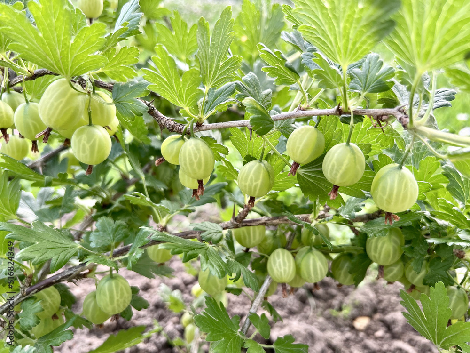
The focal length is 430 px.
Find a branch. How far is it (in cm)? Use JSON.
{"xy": [244, 122], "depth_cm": 18.8}
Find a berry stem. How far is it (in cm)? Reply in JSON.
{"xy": [406, 152], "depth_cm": 16.7}
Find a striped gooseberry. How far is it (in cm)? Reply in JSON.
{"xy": [394, 190], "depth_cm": 16.9}
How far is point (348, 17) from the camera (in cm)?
14.5
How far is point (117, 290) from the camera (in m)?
0.219
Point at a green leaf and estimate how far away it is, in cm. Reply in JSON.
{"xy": [216, 51], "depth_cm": 17.8}
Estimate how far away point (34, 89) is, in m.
0.238
